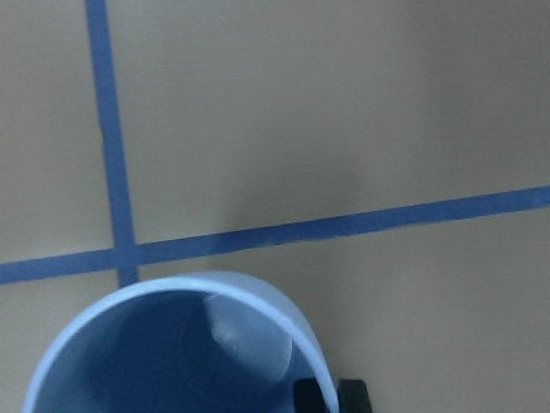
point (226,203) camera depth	277 millimeters
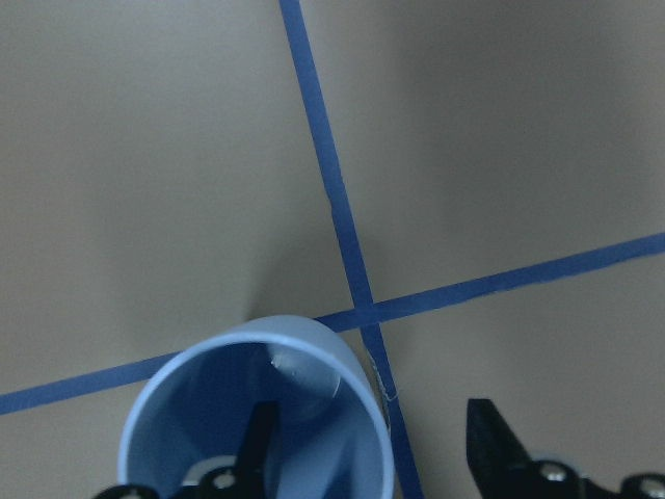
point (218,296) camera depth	241 millimeters
